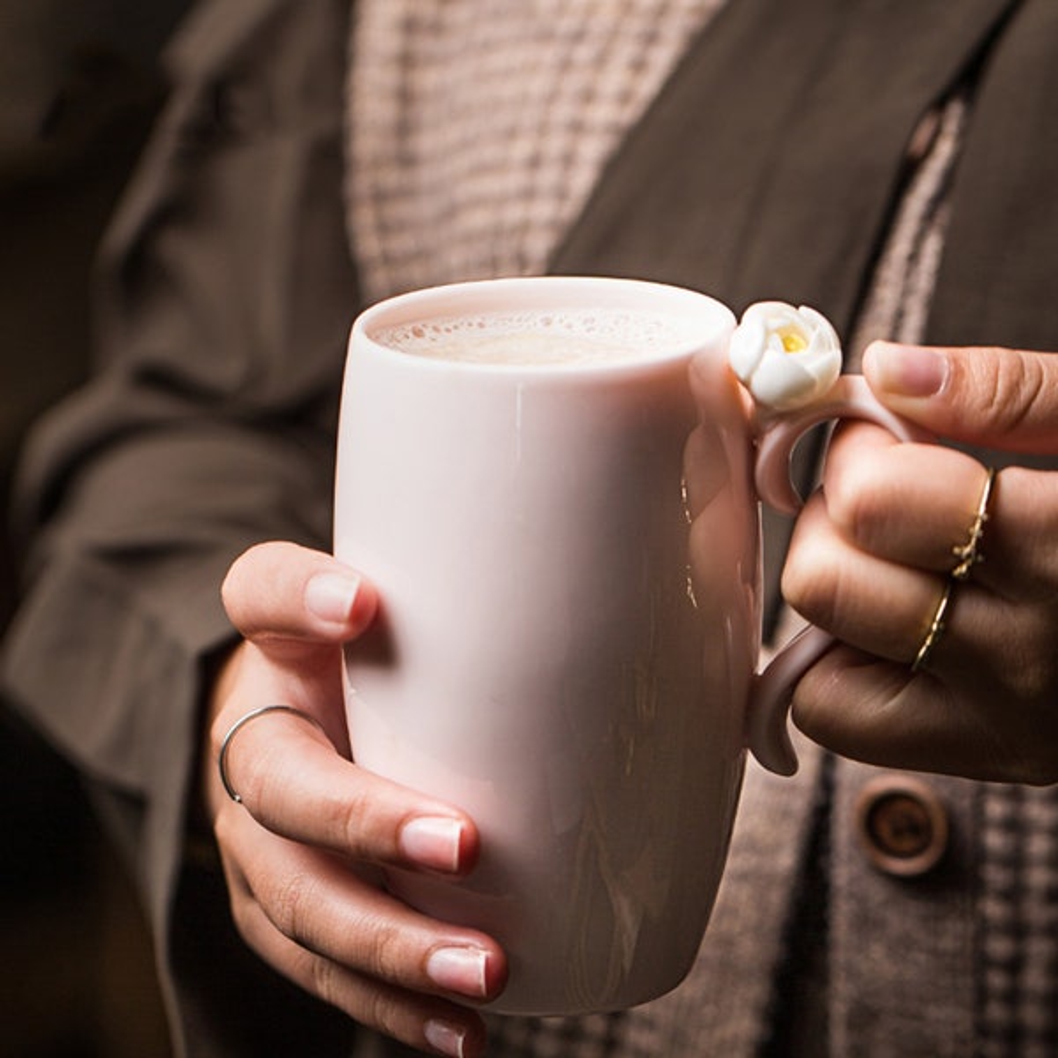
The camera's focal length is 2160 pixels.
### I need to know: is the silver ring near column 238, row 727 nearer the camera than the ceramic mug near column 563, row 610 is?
No

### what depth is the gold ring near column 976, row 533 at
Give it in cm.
Approx. 35.0 cm

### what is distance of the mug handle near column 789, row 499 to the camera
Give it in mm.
Approx. 371 mm

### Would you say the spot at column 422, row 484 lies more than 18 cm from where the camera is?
Yes

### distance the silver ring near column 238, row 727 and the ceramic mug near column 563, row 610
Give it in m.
Approx. 0.083 m

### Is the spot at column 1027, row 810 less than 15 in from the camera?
No

